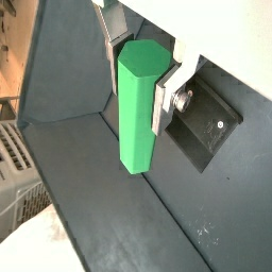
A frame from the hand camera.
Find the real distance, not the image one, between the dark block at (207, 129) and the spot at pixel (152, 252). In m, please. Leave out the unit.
0.238
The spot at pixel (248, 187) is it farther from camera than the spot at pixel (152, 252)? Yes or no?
no
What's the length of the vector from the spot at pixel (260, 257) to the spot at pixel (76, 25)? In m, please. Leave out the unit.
0.533
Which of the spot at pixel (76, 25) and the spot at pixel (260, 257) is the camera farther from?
spot at pixel (76, 25)
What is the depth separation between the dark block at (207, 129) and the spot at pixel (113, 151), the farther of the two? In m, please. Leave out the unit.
0.122
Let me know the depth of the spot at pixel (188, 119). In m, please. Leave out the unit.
0.357
